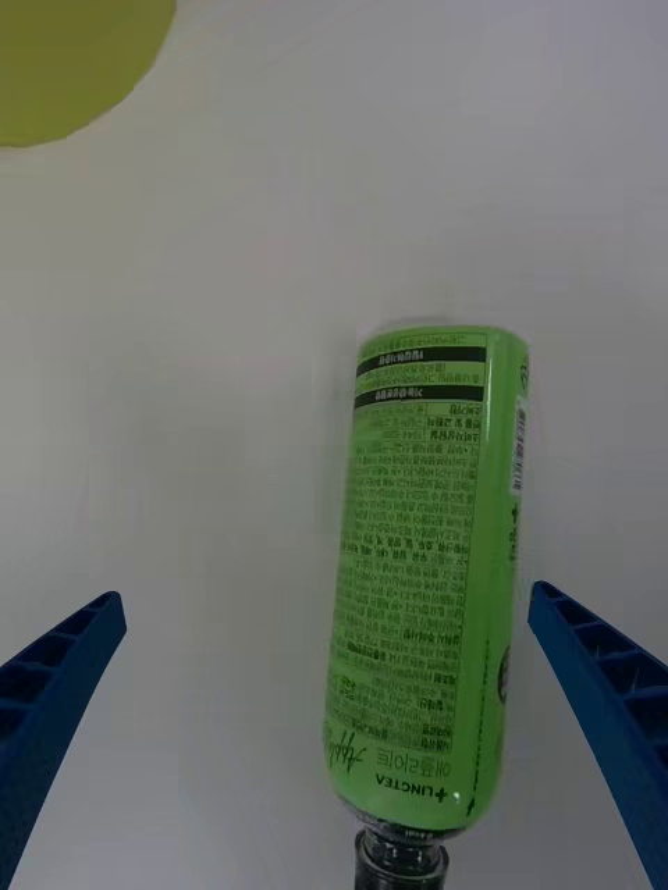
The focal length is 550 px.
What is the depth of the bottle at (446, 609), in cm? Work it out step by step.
True size ≈ 5.8 cm
Endpoints: (336, 601), (511, 615)
Size in pixels = √((511 − 336)² + (615 − 601)²) = 176 px
Depth = focal length × true size / size in pixels = 550 × 5.8 / 176 = 18.1 cm
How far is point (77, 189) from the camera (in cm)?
25.7
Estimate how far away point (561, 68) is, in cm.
25.3
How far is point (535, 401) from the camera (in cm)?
22.9
